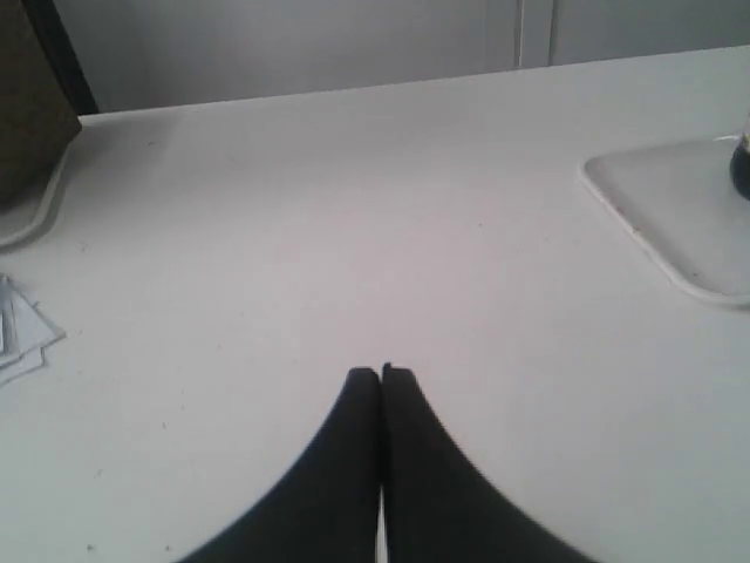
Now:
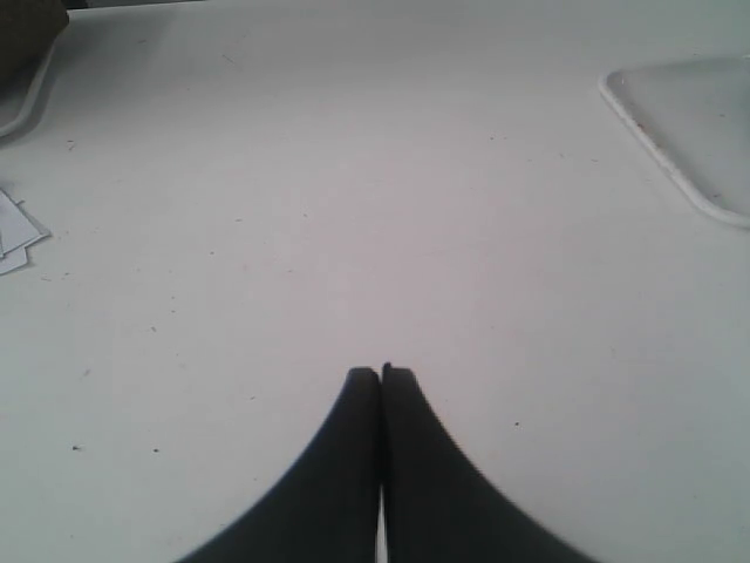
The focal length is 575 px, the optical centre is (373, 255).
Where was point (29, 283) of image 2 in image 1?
[43, 385]
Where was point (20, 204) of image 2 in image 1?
[36, 306]
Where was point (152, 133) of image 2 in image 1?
[161, 231]
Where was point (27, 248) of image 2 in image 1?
[42, 348]
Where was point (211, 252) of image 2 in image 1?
[218, 347]
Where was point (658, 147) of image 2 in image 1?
[636, 230]
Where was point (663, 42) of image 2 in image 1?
[636, 129]
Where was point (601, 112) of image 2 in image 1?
[582, 197]
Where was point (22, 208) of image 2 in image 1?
[38, 309]
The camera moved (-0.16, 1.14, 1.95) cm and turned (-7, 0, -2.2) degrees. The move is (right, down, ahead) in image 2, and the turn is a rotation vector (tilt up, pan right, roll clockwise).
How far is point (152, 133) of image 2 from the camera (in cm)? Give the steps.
In image 1: (161, 231)
Lens distortion: small
With the camera's turn undone = (161, 231) rotated by (7, 0, 2.2) degrees = (161, 152)
Shift in y = 152 - 133 = 19 px
Pixels from centre = 152 - 255 = -103 px
Depth = (focal length * move down - pixels from centre * move ahead) / shift = (575 * 1.14 - (-103) * 1.95) / 19 = (655.5 - (-200.85)) / 19 = 856.35 / 19 = 45.1 cm
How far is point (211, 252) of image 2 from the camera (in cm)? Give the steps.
In image 1: (218, 347)
Lens distortion: small
With the camera's turn undone = (218, 347) rotated by (7, 0, 2.2) degrees = (218, 270)
Shift in y = 270 - 252 = 18 px
Pixels from centre = 270 - 255 = 15 px
Depth = (focal length * move down - pixels from centre * move ahead) / shift = (575 * 1.14 - 15 * 1.95) / 18 = (655.5 - 29.25) / 18 = 626.25 / 18 = 34.8 cm
